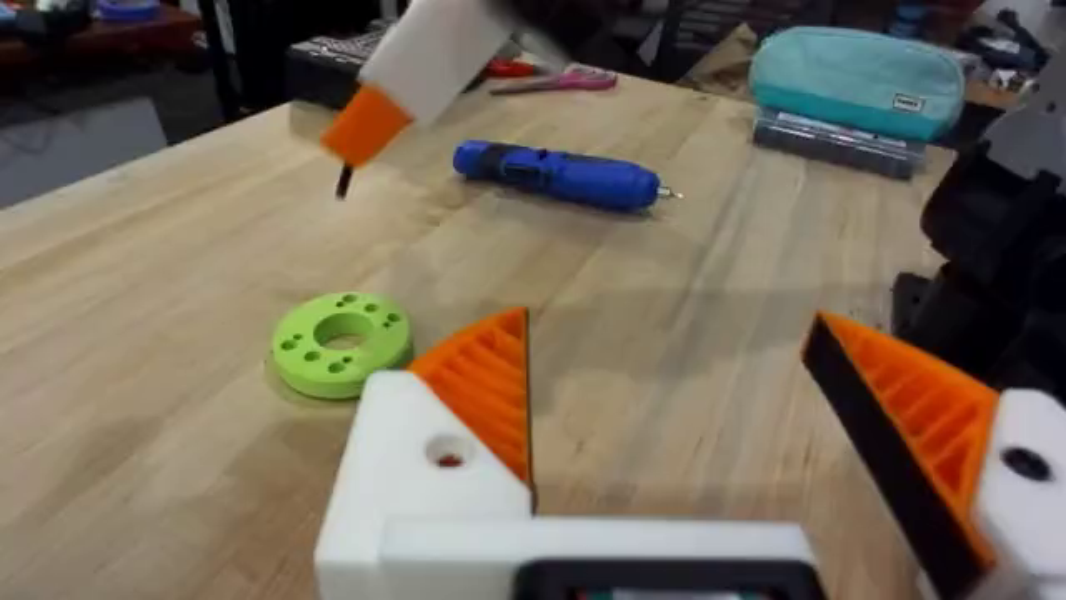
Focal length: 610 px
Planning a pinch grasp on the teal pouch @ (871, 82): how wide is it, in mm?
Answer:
114
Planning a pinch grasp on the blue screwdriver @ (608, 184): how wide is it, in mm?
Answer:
43
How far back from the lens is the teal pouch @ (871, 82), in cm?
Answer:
72.3
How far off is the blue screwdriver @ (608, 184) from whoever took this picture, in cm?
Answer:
57.5
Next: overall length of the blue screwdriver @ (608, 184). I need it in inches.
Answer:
9.2
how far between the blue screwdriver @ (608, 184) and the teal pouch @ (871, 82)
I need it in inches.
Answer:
15.5
